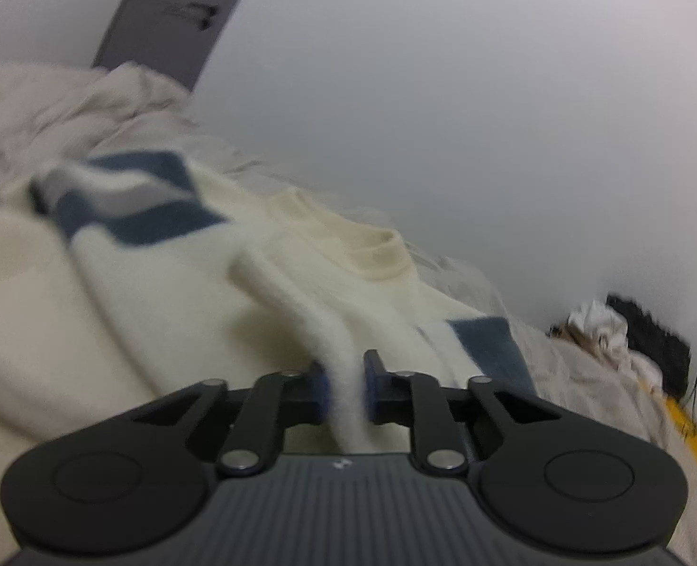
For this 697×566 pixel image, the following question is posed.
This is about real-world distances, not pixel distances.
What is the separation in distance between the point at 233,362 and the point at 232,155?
1.780 ft

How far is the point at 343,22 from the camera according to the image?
0.920 metres

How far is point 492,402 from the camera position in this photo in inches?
3.06

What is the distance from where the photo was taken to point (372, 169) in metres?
1.033

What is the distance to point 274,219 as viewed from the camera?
15.47 inches

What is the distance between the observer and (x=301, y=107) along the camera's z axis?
1.045 metres

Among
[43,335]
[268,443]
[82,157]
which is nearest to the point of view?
[268,443]

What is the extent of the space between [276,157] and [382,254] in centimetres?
85.8

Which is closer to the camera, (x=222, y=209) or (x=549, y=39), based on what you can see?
(x=222, y=209)

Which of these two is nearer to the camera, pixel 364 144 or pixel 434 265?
pixel 434 265

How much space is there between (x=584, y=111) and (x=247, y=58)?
1.144m

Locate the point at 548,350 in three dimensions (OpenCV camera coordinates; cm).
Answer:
(32.9, 11.3, 50.7)

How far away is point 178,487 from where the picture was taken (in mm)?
46

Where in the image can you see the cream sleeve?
(319, 322)

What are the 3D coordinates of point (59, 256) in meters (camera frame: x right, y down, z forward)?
(-0.163, -0.013, 0.149)

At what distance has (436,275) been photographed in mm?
518

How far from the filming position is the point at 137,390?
132 mm

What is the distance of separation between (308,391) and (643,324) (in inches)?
42.35
